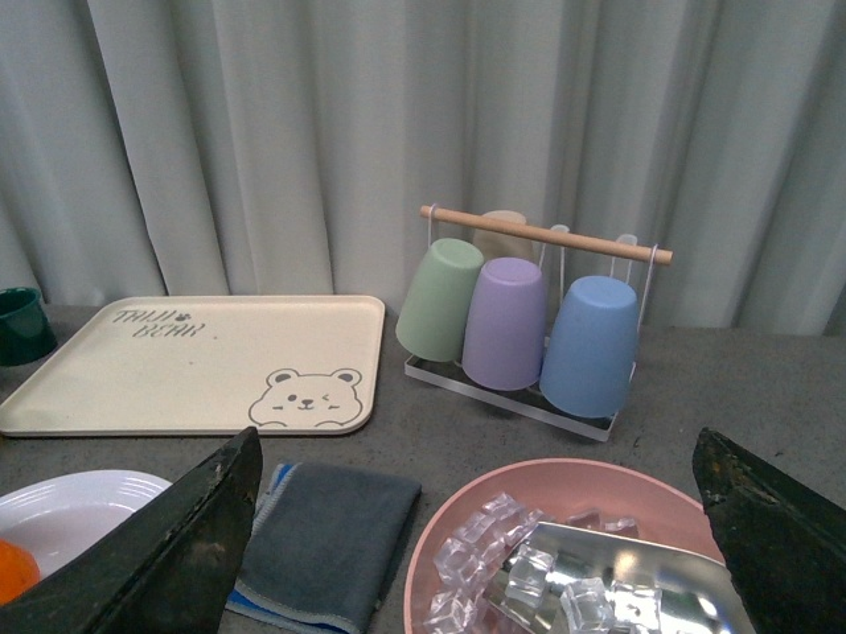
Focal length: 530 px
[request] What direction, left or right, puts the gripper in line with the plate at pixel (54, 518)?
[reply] Easy: left.
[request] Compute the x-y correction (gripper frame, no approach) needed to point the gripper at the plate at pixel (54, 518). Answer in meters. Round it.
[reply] The in-plane displacement from the gripper axis to the plate at pixel (54, 518) amounts to 0.29 m left and 0.26 m down.
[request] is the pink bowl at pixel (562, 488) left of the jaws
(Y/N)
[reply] N
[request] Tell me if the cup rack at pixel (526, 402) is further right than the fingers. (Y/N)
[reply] Y
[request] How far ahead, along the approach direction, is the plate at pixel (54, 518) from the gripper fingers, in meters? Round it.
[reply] Roughly 0.19 m.
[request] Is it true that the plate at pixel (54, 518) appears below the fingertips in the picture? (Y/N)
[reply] Y.
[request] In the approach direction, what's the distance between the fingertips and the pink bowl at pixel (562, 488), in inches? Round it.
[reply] Looks like 7 in.
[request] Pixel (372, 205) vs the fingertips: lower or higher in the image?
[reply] In the image, pixel (372, 205) appears higher than the fingertips.
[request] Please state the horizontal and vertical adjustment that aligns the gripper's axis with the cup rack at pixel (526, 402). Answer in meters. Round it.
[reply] The alignment correction needed for the cup rack at pixel (526, 402) in the gripper's own frame is 0.09 m right and 0.26 m down.
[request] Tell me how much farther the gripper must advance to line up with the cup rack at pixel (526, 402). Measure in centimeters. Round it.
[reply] The cup rack at pixel (526, 402) is 34 cm ahead.
